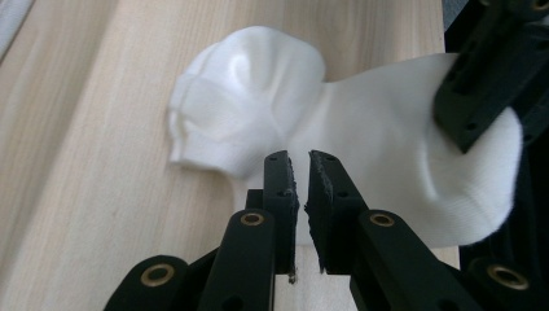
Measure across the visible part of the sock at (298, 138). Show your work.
Actual size ≈ 14.2 cm
Edge pixels: (167, 120), (517, 169)
Apparent size = sqrt((517 - 167)^2 + (169 - 120)^2) = 353 px
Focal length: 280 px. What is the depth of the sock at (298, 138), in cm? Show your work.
Depth = focal length * actual size / apparent size = 280 * 14.2 / 353 = 11.3 cm
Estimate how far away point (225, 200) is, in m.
0.132
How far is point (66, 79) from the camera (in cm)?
13.9
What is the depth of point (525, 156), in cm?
21.4
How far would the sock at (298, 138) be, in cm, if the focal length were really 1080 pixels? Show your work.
Depth = focal length * actual size / apparent size = 1080 * 14.2 / 353 = 43.4 cm
